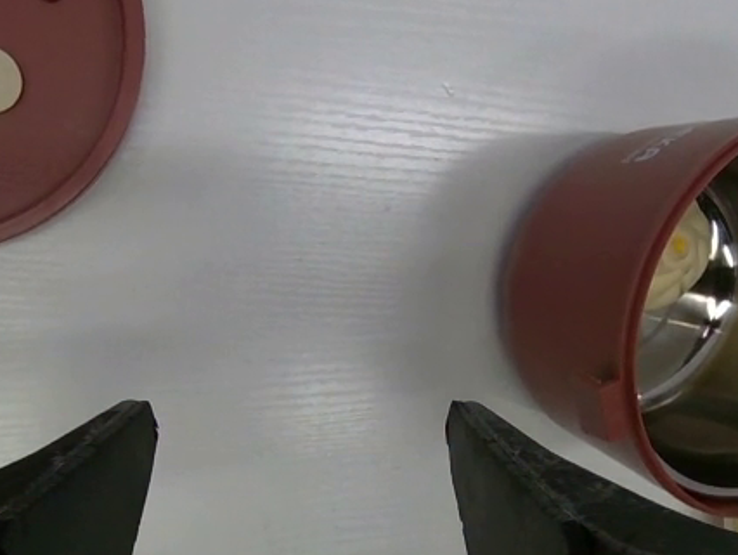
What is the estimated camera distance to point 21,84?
0.736 feet

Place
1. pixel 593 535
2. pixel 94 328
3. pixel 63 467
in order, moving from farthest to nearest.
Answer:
pixel 94 328, pixel 63 467, pixel 593 535

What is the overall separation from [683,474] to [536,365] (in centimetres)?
6.7

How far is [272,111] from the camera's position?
10.35 inches

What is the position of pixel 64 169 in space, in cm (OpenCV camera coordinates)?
(-10.5, -3.7, 23.1)

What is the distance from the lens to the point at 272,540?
0.943ft

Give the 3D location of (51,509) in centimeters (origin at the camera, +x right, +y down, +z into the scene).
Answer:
(-4.4, 3.2, 8.9)

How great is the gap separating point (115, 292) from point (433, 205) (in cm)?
13.4

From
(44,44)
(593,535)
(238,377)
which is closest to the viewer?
(593,535)

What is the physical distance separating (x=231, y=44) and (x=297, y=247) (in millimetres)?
79

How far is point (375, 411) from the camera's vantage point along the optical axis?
0.295 meters

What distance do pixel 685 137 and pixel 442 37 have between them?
100 mm

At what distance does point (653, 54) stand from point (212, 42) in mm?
194

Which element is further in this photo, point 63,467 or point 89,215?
point 89,215

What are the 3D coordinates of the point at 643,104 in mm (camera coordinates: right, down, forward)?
(122, -76, 318)

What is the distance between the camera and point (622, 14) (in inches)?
12.11

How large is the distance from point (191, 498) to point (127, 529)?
15.8 centimetres

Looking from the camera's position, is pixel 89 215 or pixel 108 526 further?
pixel 89 215

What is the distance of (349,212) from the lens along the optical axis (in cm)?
27.9

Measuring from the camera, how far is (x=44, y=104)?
227mm

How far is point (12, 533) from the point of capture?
0.255ft

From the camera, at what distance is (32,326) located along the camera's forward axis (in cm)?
24.3

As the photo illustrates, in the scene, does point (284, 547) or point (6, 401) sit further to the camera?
point (284, 547)
